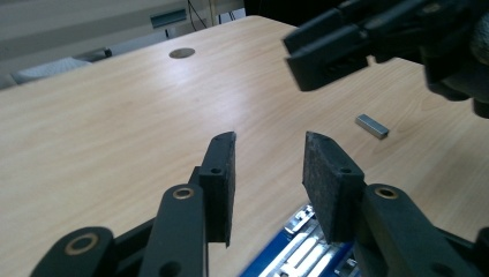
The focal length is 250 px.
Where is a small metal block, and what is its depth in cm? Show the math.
Position in the image: (373, 126)
Edge pixels: (357, 116), (386, 135)
Span in the image = sqrt((386 - 357)^2 + (135 - 116)^2) = 35 px
Physical span: about 3.7 cm
Depth = focal length * physical span / span in the image = 250 * 3.7 / 35 = 26.4 cm
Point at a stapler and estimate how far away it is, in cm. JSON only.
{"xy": [302, 255], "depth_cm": 16.9}
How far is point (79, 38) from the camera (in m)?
1.119
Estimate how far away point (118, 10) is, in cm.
113.9
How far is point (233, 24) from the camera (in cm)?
57.9
